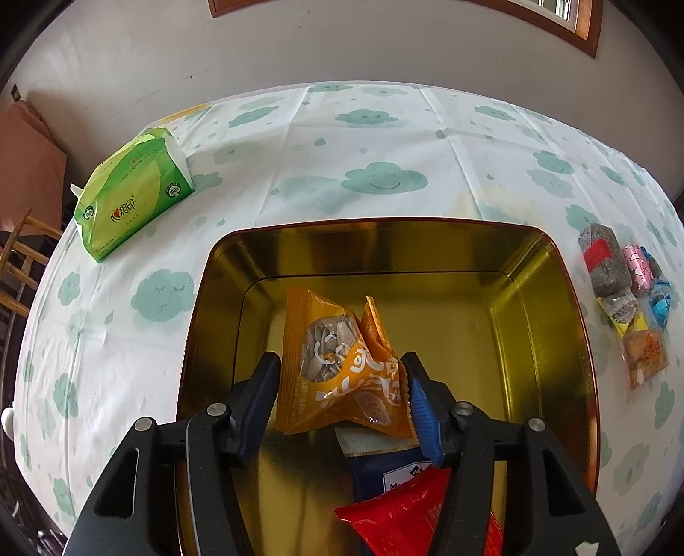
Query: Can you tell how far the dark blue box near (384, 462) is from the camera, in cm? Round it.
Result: Maybe 10 cm.
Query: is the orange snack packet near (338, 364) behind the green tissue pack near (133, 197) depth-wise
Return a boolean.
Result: false
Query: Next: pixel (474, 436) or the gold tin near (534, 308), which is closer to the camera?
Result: Pixel (474, 436) is the nearer one.
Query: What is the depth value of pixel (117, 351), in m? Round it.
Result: Looks like 0.15 m.
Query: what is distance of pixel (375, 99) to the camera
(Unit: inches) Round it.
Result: Its depth is about 11 in.
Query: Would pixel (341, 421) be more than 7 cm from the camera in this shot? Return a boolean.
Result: true
